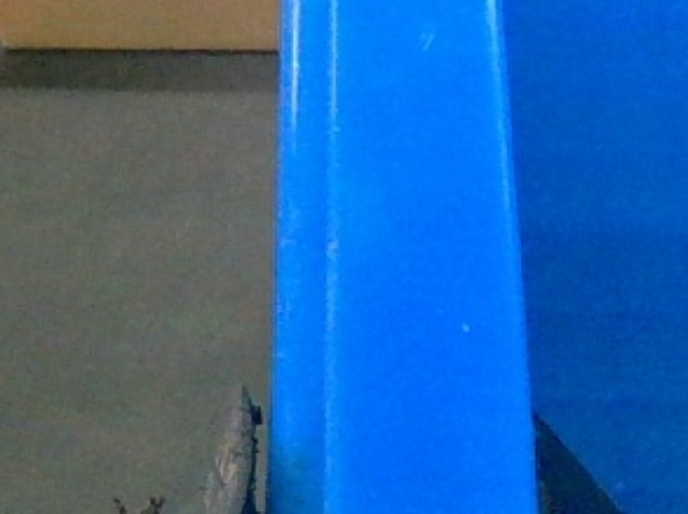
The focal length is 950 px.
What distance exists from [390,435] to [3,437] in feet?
1.649

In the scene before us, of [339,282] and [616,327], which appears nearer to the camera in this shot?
[339,282]

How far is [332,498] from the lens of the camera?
2.76 inches

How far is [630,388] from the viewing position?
0.793 ft

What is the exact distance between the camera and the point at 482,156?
3.05 inches

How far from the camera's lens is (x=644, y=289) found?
0.249 metres

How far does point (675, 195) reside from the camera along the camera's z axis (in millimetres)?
256

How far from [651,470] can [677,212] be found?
0.222ft

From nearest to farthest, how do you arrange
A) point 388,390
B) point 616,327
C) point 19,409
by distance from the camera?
1. point 388,390
2. point 616,327
3. point 19,409

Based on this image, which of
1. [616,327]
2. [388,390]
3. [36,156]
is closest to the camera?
[388,390]

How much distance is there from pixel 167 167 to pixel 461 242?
0.770 meters

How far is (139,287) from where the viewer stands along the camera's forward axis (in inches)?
26.02

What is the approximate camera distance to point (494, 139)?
0.256 ft

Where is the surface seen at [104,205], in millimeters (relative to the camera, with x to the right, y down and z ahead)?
(-195, -42, 764)

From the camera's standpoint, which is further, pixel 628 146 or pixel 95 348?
pixel 95 348

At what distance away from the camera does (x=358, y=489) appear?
71 mm

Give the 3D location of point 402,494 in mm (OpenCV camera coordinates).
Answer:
(4, 17, 71)

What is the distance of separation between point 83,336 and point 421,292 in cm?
56.6

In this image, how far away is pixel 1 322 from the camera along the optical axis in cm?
62.5

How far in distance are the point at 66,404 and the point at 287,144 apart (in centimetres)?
50.3

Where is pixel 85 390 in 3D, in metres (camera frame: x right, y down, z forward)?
(-0.153, 0.079, 0.562)

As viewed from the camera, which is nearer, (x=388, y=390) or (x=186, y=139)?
(x=388, y=390)
